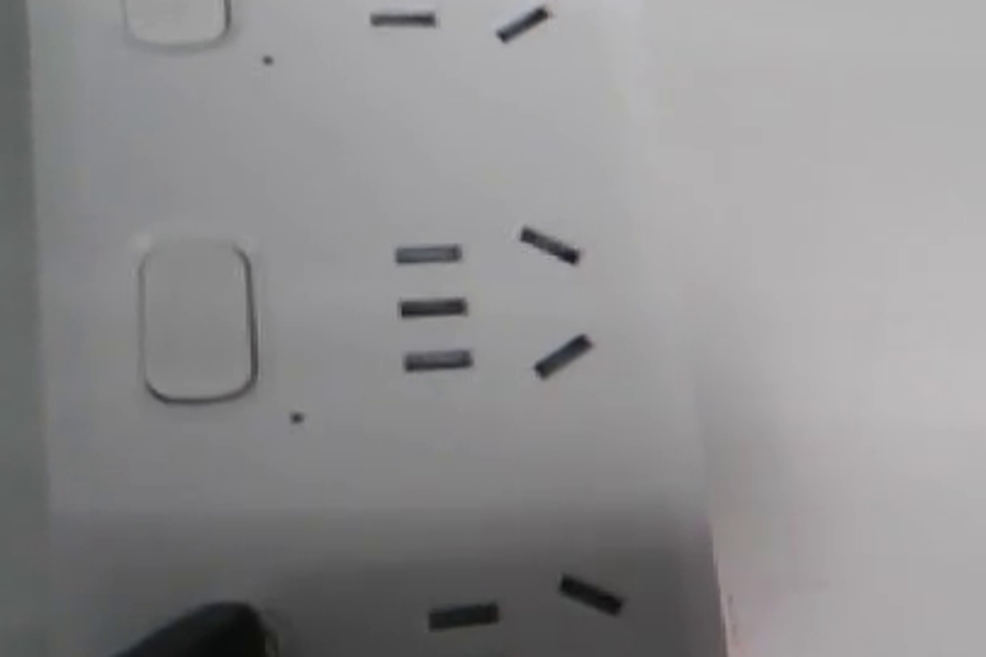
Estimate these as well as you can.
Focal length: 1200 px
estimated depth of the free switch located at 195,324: 4.8 in.
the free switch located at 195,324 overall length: 0.7 in.
